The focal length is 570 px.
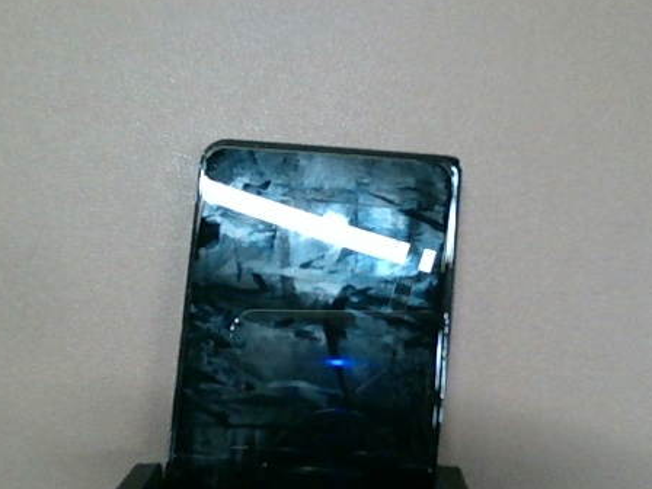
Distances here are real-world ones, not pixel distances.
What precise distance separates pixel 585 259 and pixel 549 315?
0.063ft

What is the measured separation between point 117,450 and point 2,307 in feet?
0.17

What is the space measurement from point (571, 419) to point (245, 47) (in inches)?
5.63

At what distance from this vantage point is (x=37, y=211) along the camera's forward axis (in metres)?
0.17

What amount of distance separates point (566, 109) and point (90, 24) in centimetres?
14.3

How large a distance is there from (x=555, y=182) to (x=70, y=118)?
14.3 cm

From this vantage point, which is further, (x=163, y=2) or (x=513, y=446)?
(x=163, y=2)

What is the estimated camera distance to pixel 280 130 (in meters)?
0.17

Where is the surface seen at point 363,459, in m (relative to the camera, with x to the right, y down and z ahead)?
(0.010, 0.056, 0.143)

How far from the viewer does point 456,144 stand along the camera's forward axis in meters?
0.17

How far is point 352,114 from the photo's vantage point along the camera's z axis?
0.17 metres

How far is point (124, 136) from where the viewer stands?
16.9cm

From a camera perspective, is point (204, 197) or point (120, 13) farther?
point (120, 13)

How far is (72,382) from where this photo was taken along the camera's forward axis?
0.525 ft

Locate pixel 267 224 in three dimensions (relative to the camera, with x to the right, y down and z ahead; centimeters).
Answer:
(-1.6, -0.5, 15.3)

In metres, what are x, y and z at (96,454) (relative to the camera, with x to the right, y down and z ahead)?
(-0.065, 0.060, 0.157)

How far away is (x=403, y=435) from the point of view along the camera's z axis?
0.14 metres

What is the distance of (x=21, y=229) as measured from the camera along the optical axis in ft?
0.55

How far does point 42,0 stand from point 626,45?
175 millimetres

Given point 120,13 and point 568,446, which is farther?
point 120,13

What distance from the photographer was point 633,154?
0.16 m
